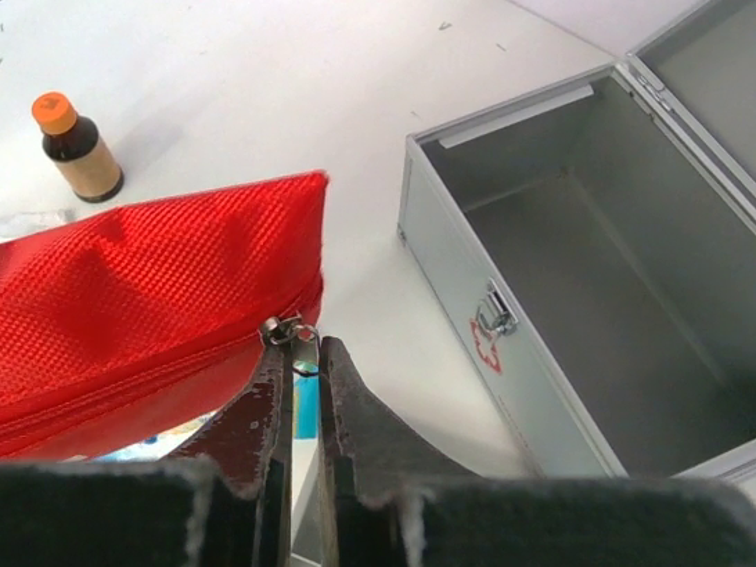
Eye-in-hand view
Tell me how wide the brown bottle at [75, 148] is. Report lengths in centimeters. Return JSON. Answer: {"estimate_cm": 4.1}
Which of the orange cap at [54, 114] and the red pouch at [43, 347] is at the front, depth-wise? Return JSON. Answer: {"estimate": "red pouch"}
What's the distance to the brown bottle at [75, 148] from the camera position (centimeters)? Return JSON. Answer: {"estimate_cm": 45.9}
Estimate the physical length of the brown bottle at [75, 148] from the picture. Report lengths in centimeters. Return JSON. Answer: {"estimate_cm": 9.8}
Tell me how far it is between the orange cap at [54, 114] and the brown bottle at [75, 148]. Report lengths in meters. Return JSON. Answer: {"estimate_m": 0.031}
